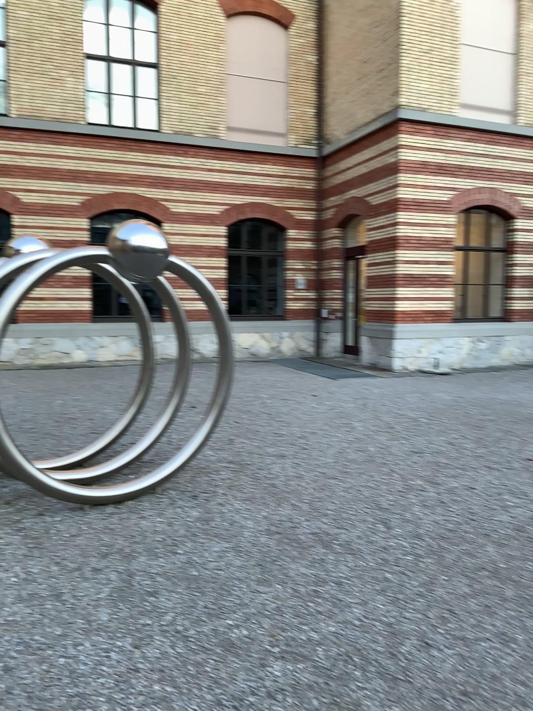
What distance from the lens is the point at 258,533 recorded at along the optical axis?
157 inches

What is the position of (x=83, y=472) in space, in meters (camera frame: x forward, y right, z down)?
(4.83, -1.49, 1.02)

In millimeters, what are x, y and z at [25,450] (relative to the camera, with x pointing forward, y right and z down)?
(4957, -2018, 858)

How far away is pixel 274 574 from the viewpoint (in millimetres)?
3408

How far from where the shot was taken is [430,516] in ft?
14.0

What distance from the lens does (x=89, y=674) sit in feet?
8.26

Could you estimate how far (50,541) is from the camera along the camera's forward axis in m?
3.82

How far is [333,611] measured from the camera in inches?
119

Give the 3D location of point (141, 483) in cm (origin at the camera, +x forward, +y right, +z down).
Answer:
(479, -100, 110)

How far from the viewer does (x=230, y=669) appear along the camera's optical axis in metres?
2.56

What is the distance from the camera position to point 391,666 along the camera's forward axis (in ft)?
8.53

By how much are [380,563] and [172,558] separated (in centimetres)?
126

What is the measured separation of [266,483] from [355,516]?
0.92 m

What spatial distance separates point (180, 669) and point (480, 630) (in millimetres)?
1455

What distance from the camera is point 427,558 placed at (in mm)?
3643
